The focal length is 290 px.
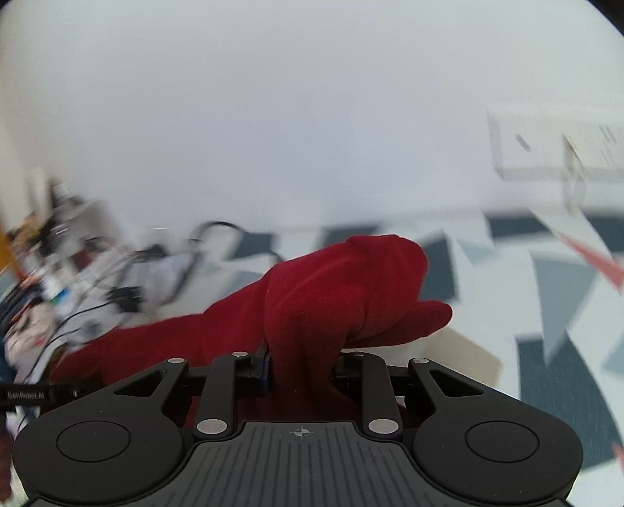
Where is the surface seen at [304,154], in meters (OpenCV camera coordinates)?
(0.015, -0.193, 0.450)

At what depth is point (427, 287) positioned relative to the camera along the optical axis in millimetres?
342

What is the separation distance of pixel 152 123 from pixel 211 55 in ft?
0.66

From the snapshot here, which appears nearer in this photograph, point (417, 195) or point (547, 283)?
point (547, 283)

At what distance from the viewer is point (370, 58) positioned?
317 mm

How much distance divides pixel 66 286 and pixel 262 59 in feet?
2.49

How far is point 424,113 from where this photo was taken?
34.1 centimetres

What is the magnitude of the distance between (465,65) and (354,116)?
0.610 feet

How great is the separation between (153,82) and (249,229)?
0.36m

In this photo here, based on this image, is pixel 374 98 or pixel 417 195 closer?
pixel 374 98

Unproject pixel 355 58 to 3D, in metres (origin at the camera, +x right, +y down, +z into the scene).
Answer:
(0.083, -0.298, 0.324)

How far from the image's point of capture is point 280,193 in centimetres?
51.1

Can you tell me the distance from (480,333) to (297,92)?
1.325 ft

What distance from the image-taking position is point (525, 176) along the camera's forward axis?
32.5 centimetres

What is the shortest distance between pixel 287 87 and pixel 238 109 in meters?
0.10

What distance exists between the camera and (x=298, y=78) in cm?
36.9

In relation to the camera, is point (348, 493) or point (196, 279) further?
point (196, 279)

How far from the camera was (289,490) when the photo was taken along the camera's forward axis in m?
0.04

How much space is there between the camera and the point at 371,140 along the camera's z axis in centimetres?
39.8

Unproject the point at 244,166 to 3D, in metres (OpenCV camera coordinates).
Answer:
(-0.091, -0.193, 0.500)

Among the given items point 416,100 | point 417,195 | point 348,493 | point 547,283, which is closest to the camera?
point 348,493

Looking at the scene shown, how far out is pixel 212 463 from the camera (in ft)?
0.15

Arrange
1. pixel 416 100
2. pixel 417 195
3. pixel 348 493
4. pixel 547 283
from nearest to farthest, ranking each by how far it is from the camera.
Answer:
pixel 348 493 < pixel 547 283 < pixel 416 100 < pixel 417 195
